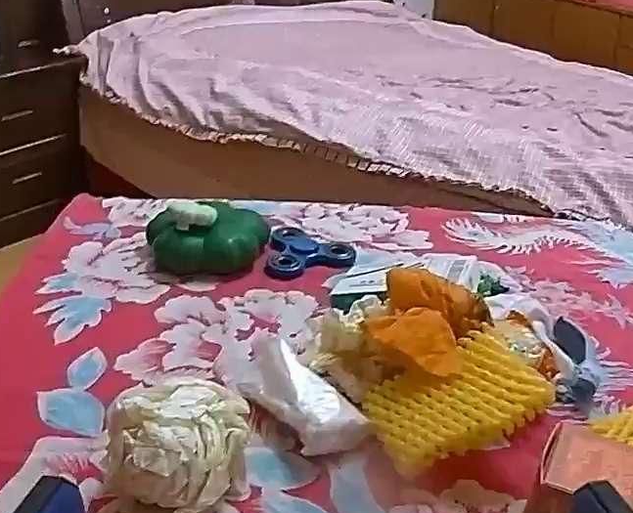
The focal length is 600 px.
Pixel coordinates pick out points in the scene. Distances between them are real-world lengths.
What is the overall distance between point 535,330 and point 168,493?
219 mm

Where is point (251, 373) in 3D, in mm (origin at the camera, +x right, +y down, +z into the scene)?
(-37, 66, 336)

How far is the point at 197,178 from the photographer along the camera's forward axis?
1357mm

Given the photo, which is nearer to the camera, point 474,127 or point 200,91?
point 474,127

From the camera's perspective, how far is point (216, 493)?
0.242 meters

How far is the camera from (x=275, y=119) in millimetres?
1186

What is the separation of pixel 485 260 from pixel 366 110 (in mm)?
733

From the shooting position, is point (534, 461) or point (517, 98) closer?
point (534, 461)

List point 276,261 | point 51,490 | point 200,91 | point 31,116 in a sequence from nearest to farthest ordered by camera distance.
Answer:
point 51,490 → point 276,261 → point 200,91 → point 31,116

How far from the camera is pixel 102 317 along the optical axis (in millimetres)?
378

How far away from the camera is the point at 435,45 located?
2.113 m

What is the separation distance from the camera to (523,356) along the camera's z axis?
0.294m

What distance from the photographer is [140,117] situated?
1423 millimetres

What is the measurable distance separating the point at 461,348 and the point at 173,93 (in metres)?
1.266

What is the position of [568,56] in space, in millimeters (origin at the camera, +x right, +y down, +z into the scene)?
(1350, -1113, 2939)

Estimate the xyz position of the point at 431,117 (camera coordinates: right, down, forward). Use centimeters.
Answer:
(21.4, -26.3, 109.5)

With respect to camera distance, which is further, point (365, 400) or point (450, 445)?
point (365, 400)

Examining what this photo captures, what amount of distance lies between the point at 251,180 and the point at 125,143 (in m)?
0.481

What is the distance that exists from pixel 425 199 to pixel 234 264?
61.1 centimetres

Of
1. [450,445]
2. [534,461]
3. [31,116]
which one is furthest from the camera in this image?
[31,116]

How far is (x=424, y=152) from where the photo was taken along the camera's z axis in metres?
1.021

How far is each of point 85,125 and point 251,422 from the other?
60.90 inches

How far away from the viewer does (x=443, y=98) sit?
137.5 centimetres
